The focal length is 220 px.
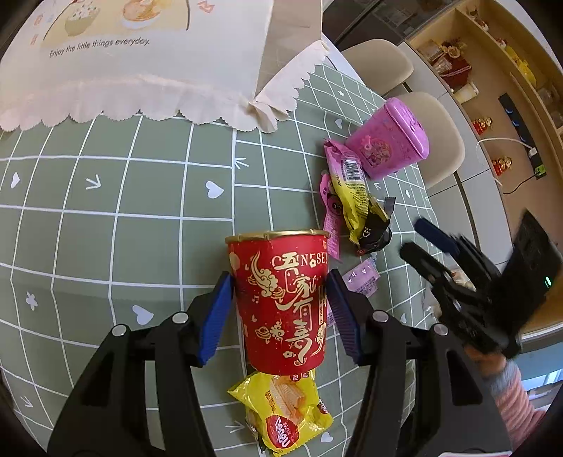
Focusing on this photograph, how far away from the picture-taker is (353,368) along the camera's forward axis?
17.5 centimetres

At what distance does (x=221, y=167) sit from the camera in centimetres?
17.0

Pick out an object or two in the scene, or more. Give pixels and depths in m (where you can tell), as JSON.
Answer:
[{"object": "cream mesh food cover", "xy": [148, 70]}, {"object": "pink lidded tin", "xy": [391, 144], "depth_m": 0.215}, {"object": "yellow wafer packet", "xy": [285, 415]}, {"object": "red paper cup", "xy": [282, 299], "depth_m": 0.101}, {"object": "green checked tablecloth", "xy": [106, 225], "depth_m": 0.114}]

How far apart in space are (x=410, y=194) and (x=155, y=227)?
379mm

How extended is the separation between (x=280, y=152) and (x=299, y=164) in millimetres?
24

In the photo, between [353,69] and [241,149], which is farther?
[353,69]

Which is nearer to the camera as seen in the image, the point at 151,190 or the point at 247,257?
the point at 247,257

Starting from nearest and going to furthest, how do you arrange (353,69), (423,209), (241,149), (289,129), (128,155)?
(128,155)
(241,149)
(289,129)
(423,209)
(353,69)

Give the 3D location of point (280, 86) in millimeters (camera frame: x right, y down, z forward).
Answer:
(1, -170, 228)

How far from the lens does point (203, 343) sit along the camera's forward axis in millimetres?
66

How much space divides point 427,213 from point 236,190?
1.213ft

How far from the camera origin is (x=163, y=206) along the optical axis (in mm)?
139

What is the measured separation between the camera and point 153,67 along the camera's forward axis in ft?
0.427

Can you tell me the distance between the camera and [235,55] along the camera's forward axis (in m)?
0.154

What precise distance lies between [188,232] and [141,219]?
3.7 cm

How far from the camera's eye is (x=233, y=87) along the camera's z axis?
17.9 cm

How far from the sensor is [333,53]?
16.12 inches

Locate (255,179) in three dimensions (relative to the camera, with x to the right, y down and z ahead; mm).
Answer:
(-20, -39, 183)
